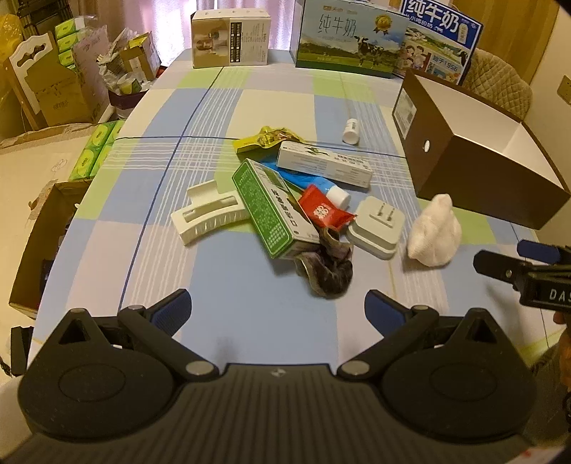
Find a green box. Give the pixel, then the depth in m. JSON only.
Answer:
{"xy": [271, 211], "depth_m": 0.253}

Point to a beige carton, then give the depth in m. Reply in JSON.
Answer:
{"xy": [230, 38], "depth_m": 0.494}

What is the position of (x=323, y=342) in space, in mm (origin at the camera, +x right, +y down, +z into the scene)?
(43, 109, 235)

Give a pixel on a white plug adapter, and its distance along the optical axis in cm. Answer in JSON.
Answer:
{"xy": [377, 227], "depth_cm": 28.6}

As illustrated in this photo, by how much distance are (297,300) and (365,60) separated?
63.1 cm

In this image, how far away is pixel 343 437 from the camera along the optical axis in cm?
3.8

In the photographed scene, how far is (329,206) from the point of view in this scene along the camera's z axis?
0.297m

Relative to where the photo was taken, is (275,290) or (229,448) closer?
(229,448)

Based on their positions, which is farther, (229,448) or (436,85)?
(436,85)

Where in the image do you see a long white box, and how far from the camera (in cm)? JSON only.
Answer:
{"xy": [323, 164], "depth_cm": 33.4}

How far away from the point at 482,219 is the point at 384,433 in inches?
17.76

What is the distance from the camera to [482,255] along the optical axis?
6.52 inches

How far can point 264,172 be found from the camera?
29.4 centimetres

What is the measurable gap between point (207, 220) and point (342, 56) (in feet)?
1.845

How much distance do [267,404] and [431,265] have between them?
0.295 metres

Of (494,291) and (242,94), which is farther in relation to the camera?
(242,94)

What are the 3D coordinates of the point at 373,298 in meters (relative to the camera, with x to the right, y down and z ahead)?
(0.048, 0.036, 0.127)

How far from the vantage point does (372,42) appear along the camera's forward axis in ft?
1.720

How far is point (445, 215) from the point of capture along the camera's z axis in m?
0.256

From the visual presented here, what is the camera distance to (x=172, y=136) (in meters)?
0.393

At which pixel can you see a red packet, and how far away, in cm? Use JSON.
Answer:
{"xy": [323, 211], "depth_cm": 29.5}

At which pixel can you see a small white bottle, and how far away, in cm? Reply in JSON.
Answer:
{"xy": [350, 131], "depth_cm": 39.5}

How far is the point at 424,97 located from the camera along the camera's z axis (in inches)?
13.36
